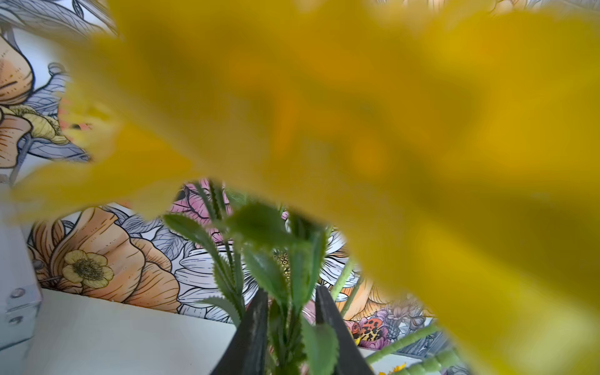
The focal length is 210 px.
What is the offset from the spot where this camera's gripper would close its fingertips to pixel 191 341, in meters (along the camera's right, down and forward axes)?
(-0.156, 0.179, 0.226)

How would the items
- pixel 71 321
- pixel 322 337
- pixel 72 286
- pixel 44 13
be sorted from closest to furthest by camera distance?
pixel 322 337 → pixel 44 13 → pixel 71 321 → pixel 72 286

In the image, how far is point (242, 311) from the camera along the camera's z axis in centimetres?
9.4

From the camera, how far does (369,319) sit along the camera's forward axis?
48.4cm

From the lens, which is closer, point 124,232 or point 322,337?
point 322,337

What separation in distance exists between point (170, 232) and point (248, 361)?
0.286 meters

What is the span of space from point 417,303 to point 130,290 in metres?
0.385

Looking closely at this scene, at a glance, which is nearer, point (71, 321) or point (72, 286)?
point (71, 321)

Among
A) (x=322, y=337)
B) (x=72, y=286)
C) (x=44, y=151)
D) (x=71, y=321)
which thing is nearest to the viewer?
(x=322, y=337)

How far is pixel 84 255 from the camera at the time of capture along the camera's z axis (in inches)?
10.91

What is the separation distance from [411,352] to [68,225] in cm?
78.4

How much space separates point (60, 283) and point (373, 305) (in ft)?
1.783

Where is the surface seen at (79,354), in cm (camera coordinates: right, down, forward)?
(-25.3, 19.2, 24.8)

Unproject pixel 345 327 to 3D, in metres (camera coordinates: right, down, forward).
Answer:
(0.017, 0.046, 0.070)

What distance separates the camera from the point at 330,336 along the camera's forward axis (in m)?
0.066

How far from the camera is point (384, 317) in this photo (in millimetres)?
495

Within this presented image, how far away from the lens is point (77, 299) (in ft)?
0.948

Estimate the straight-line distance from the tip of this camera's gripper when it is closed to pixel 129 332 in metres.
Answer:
0.331

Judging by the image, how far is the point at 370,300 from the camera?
18.15 inches

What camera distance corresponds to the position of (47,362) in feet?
0.756

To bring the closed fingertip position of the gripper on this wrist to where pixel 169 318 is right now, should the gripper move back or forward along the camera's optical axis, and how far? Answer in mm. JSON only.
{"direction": "forward", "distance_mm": 237}

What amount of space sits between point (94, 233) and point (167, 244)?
0.085 metres

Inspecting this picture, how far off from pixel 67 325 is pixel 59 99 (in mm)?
256

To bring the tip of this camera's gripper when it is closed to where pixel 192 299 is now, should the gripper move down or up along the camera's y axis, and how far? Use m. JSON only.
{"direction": "down", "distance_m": 0.129}

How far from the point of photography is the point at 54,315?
0.864 feet

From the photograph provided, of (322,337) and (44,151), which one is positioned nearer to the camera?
(322,337)

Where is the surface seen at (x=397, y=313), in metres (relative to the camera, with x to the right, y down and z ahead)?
(0.248, 0.296, 0.504)
